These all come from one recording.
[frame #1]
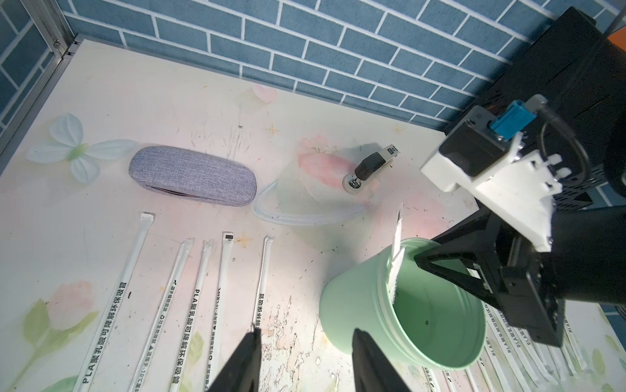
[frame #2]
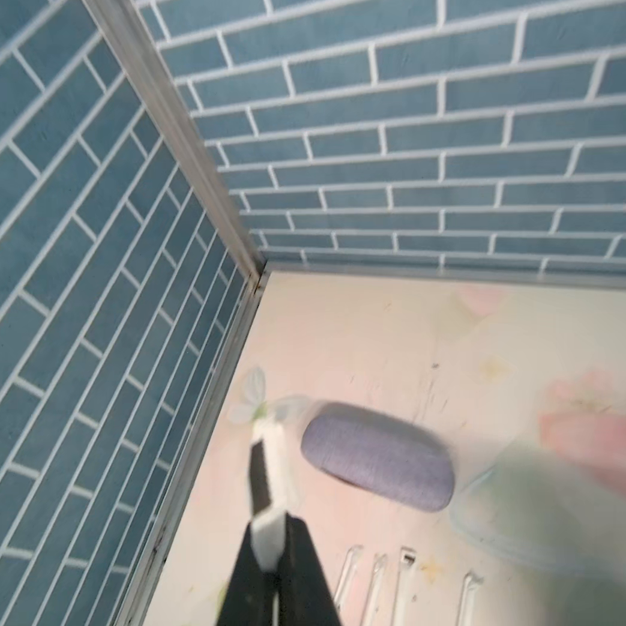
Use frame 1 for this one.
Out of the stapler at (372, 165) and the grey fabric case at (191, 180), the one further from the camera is the stapler.
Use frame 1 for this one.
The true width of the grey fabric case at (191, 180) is 6.4 centimeters.
